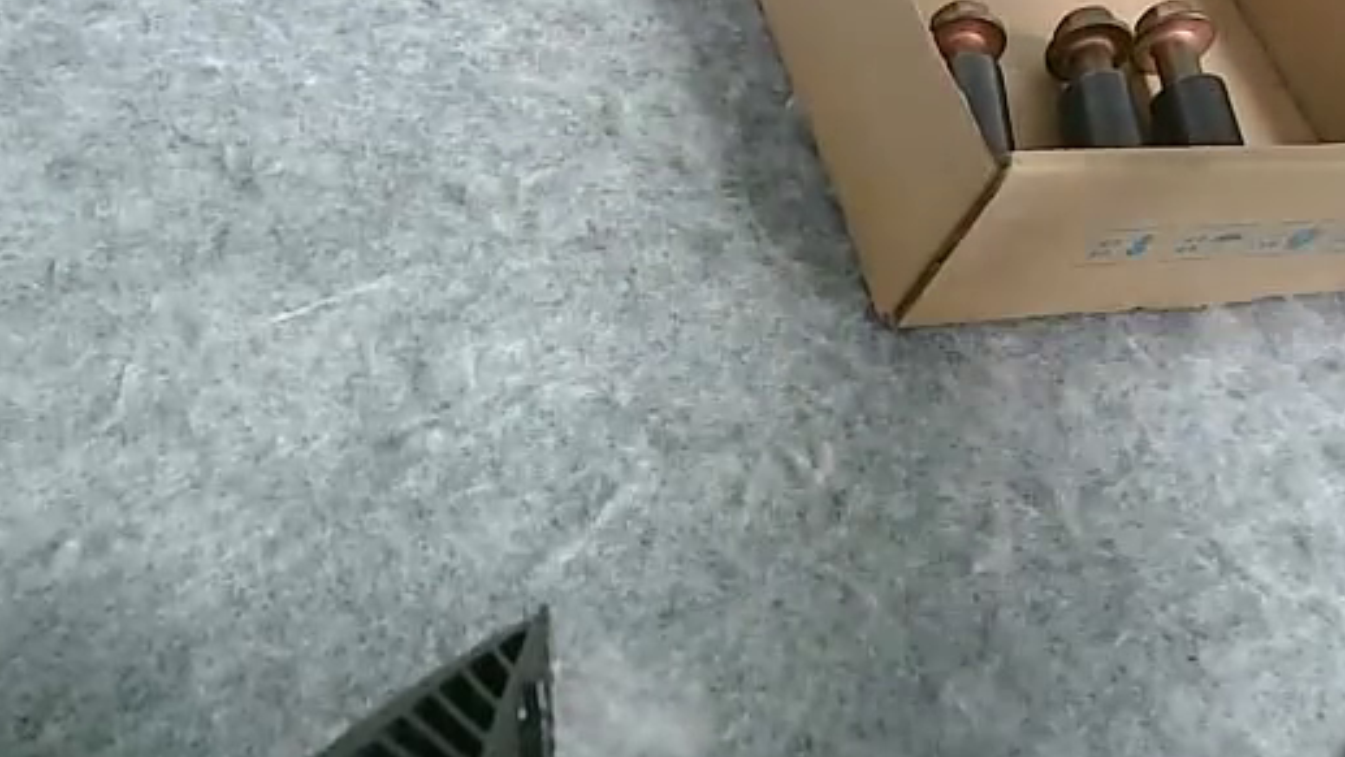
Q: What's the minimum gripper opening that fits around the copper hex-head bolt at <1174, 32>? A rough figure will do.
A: 2cm.
